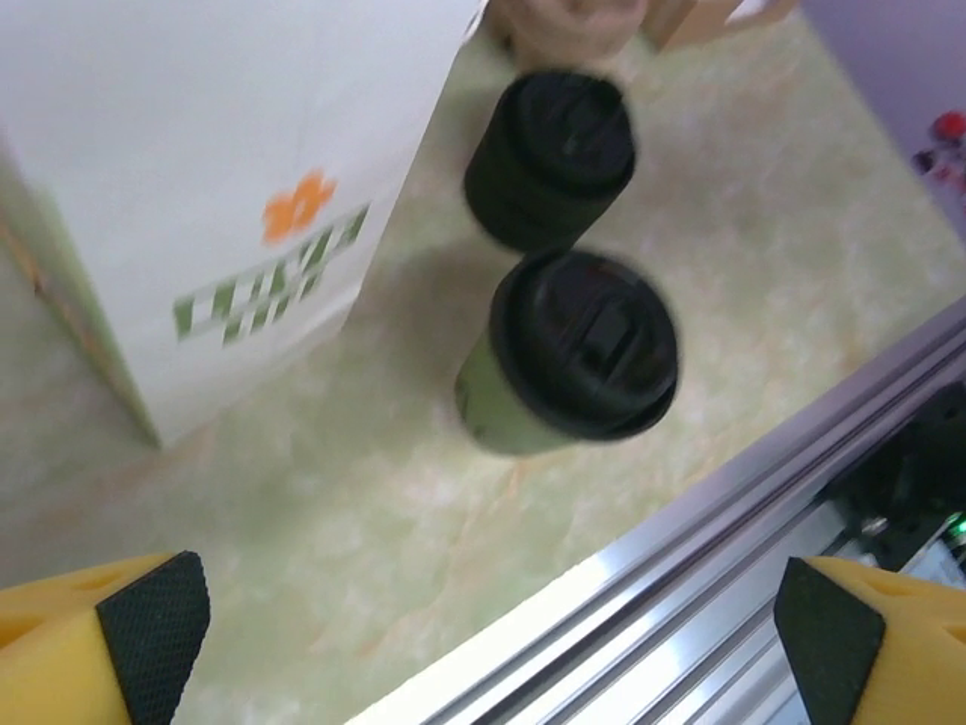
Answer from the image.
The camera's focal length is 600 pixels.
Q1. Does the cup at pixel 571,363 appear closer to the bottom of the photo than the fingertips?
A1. No

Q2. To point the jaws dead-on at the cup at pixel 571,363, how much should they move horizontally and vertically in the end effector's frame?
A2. 30 mm right, 39 mm down

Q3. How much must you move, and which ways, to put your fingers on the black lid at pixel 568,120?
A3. 41 mm right, 30 mm up, 283 mm forward

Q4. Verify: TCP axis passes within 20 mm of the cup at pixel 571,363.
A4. No

